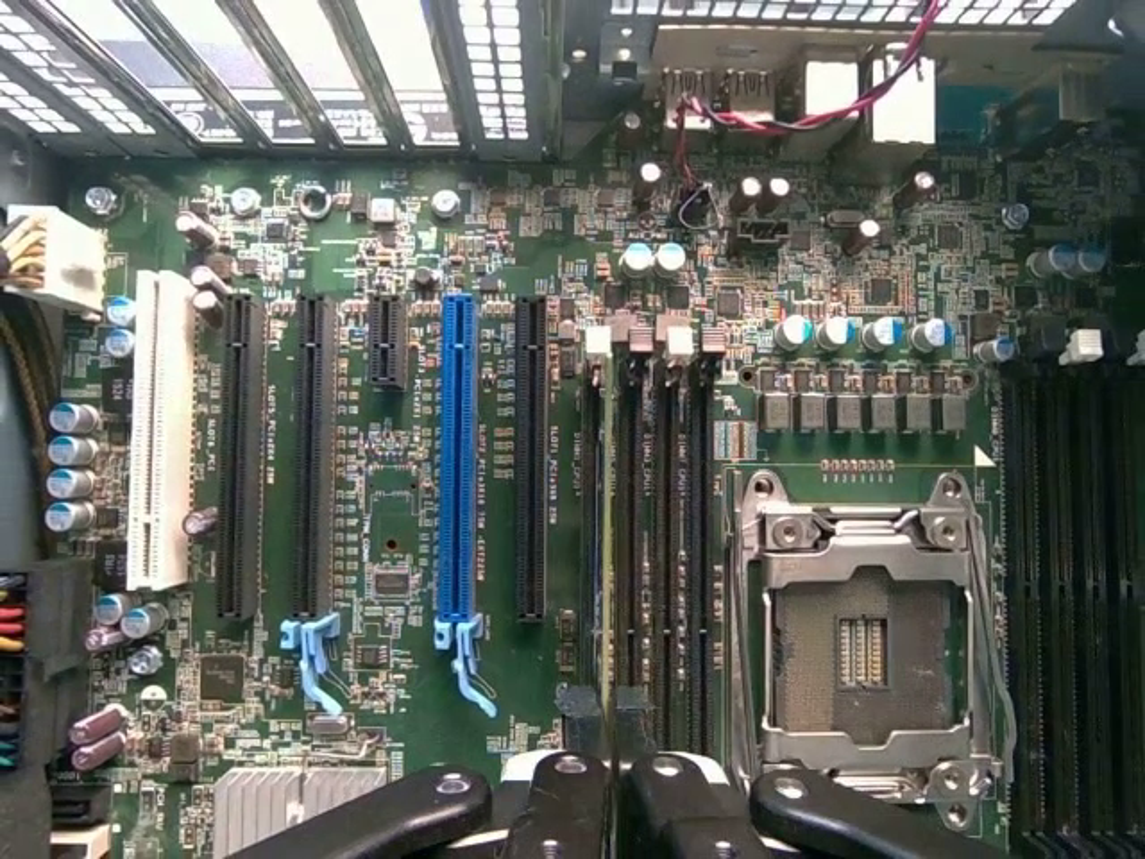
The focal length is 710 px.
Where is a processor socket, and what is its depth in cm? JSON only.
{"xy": [861, 645], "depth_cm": 20.2}
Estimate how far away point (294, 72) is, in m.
0.16
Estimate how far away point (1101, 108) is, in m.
0.19
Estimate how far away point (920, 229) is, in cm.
21.2
